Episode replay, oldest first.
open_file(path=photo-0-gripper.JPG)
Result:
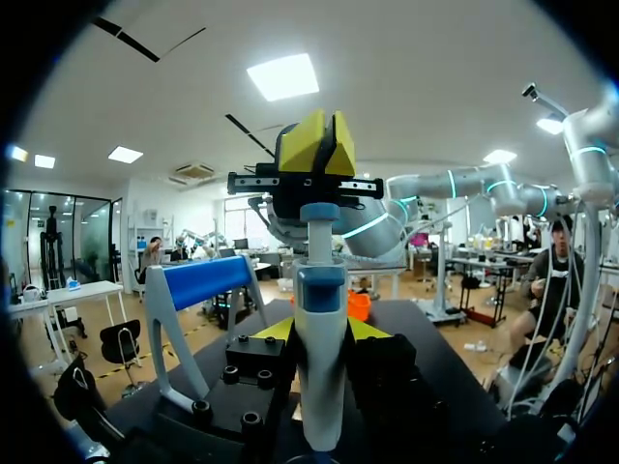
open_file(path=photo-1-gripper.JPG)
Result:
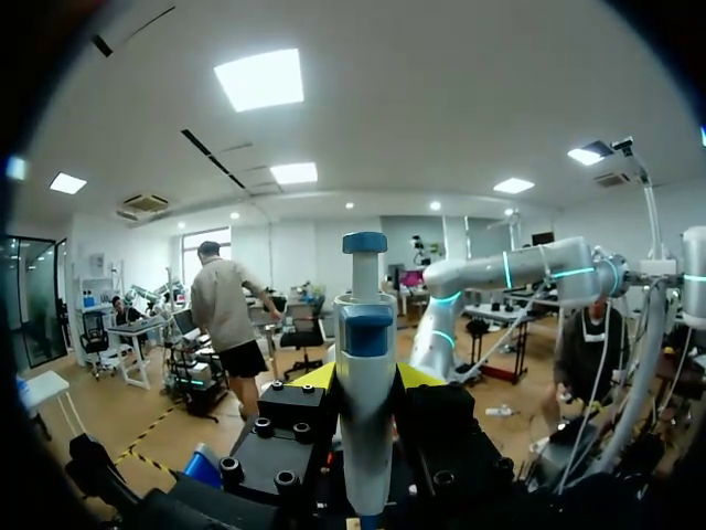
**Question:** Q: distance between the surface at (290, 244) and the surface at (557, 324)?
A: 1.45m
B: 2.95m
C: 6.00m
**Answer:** C

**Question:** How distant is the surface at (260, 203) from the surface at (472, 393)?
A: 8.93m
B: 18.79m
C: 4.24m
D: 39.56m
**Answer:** C

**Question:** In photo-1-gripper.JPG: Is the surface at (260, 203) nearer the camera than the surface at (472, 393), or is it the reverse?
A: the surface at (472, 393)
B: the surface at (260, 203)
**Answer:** A

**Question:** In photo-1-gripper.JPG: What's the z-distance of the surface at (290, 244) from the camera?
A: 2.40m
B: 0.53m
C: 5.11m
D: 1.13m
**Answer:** C

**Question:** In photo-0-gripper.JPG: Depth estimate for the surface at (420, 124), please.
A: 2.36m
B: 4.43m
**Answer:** A

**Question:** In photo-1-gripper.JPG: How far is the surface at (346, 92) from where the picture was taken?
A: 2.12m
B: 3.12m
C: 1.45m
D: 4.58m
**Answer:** C

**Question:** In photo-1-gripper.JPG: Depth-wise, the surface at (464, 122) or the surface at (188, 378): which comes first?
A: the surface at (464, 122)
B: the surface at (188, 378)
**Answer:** B

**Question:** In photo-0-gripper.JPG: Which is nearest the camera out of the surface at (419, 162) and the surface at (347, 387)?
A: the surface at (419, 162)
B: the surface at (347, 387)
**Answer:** B

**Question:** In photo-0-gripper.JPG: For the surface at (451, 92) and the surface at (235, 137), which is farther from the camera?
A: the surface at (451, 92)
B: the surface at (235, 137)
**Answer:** B

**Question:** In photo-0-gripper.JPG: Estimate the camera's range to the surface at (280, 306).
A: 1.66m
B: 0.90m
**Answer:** B

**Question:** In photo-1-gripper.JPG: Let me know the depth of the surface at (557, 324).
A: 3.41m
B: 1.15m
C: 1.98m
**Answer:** A

